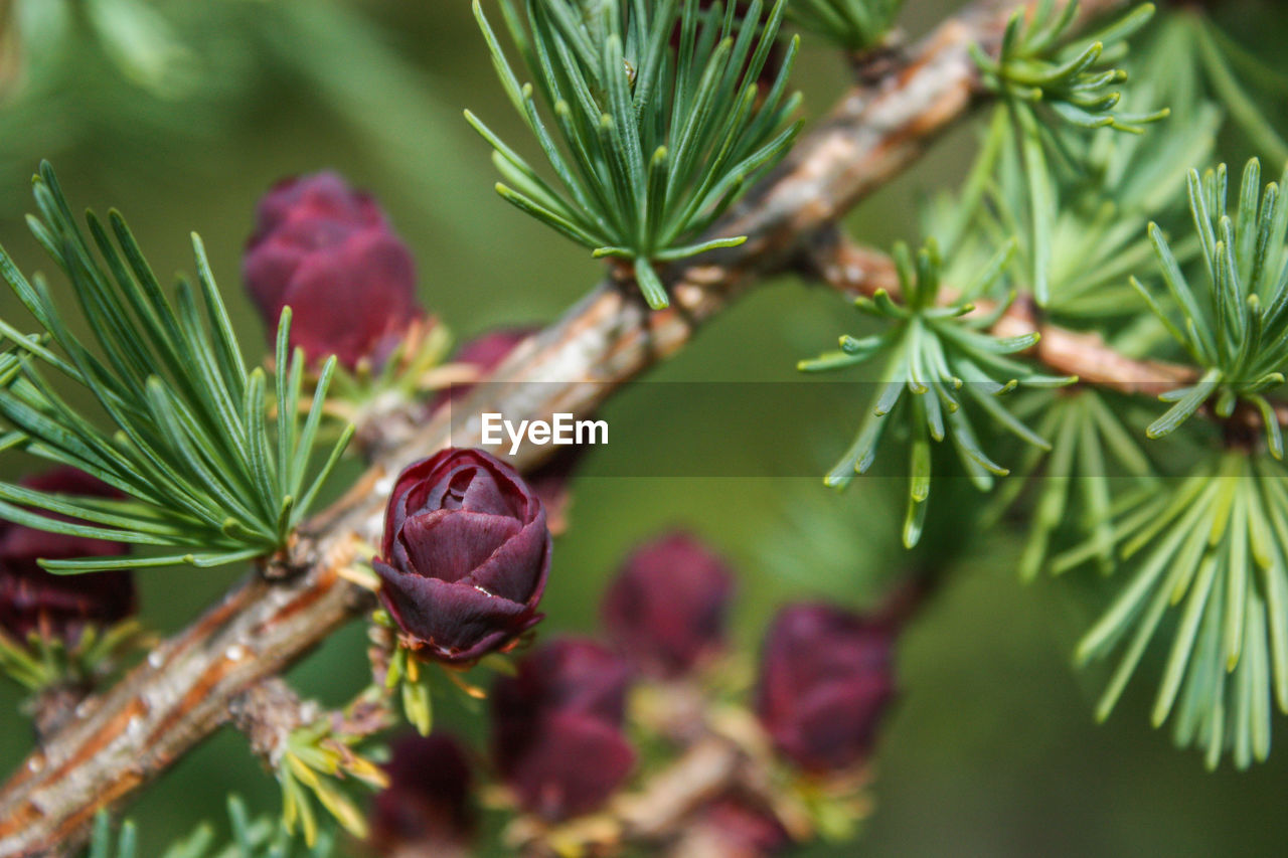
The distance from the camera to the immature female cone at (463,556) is 8 cm.
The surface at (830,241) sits 10 cm from the camera.
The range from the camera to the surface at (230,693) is 8 cm.
